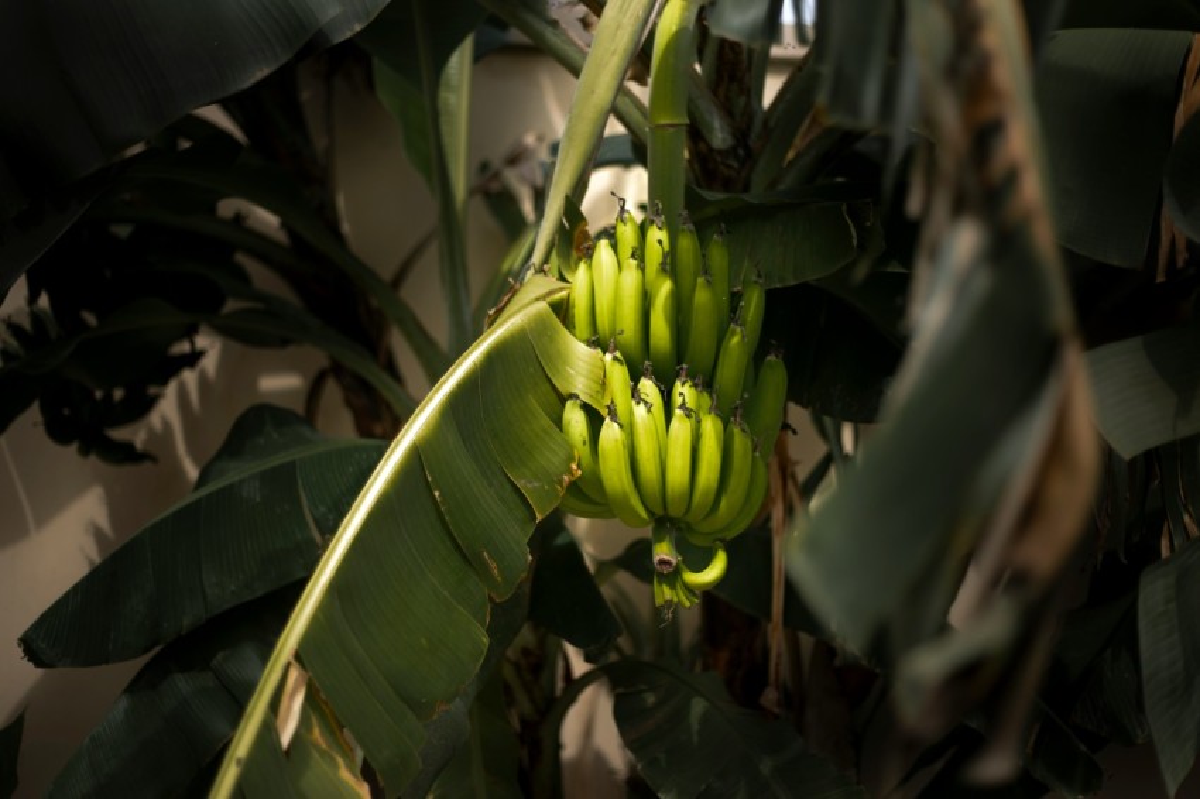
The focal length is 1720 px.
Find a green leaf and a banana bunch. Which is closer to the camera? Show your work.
Green leaf: pixel (212, 544), depth ≈ 215.9 cm
Banana bunch: pixel (681, 424), depth ≈ 179.1 cm
Depths: 179.1 < 215.9
Answer: banana bunch
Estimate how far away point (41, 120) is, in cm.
190.4
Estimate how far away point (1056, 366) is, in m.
1.138
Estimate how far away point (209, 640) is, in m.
2.180
